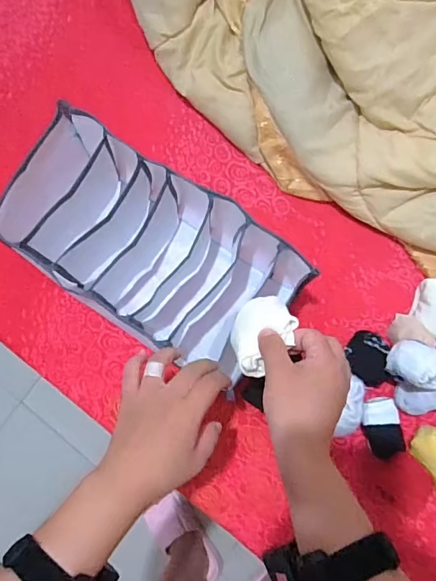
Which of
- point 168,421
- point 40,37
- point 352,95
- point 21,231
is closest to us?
point 168,421

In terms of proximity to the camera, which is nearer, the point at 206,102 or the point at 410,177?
the point at 410,177

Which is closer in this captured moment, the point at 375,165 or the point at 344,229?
the point at 375,165

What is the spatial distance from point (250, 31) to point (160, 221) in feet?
0.91

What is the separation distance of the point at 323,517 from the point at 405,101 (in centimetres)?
49.1

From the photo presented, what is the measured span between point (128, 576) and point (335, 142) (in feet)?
3.47

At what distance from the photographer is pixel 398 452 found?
51.8 centimetres

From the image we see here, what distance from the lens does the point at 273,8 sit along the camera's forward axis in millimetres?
567

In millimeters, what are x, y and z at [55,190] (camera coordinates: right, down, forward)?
(-205, -125, 534)

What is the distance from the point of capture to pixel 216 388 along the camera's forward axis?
0.41 m

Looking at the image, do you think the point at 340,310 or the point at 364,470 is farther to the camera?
the point at 340,310

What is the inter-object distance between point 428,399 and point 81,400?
429 millimetres

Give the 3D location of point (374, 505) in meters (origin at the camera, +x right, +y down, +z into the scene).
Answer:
(0.186, 0.256, 0.525)

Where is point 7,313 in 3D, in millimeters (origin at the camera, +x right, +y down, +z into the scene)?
(-287, 31, 580)

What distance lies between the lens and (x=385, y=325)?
580 mm

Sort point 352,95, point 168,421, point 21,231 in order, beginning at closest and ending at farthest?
point 168,421, point 21,231, point 352,95

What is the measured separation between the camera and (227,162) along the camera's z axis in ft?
2.02

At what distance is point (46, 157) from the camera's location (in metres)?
0.52

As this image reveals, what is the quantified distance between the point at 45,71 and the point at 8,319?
15.01 inches

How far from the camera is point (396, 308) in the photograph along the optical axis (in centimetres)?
58.4

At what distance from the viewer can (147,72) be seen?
642mm

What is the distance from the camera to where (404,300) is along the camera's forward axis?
0.58m

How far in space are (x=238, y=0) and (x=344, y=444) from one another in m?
0.61
